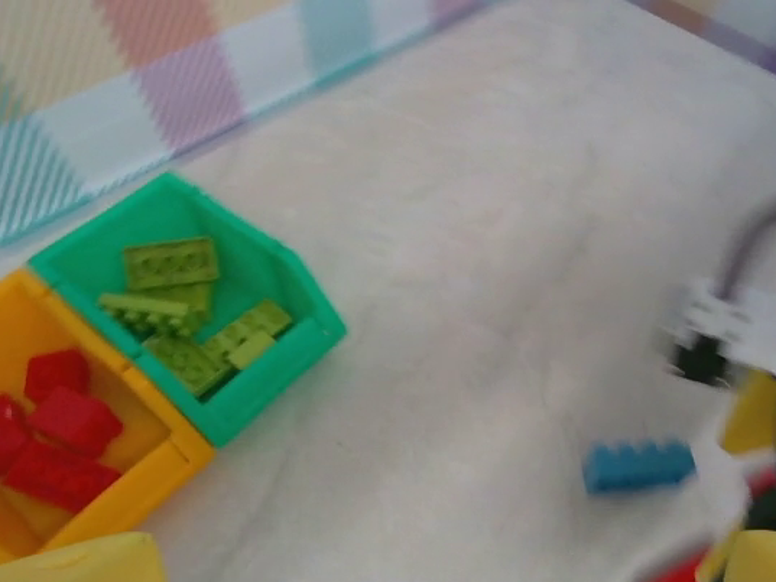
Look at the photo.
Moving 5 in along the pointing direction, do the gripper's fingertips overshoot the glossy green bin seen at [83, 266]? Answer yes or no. no
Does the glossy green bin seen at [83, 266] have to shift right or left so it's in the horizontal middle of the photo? right
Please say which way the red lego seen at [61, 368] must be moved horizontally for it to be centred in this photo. right
